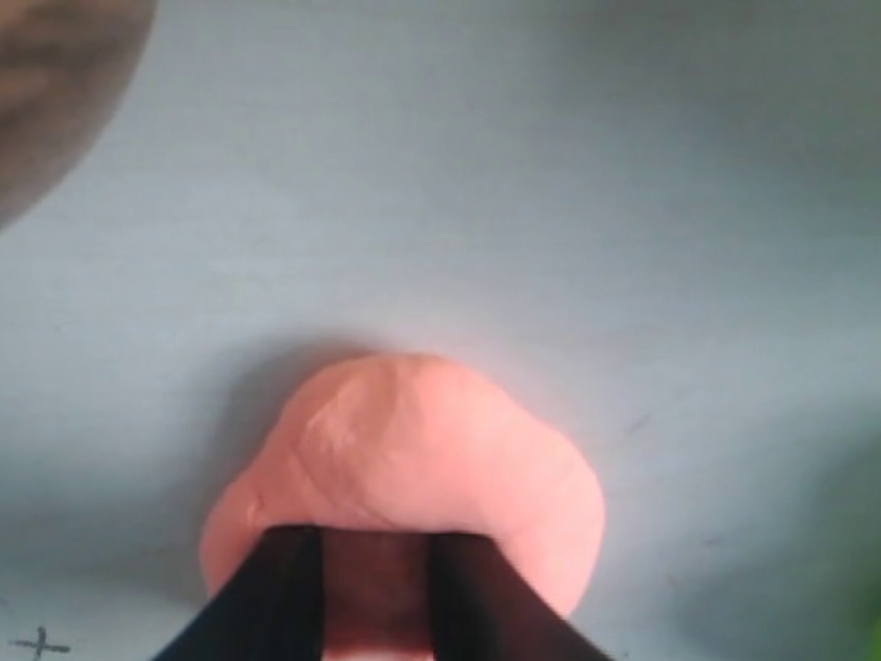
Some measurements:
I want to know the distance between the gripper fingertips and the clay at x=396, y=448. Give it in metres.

roughly 0.023 m

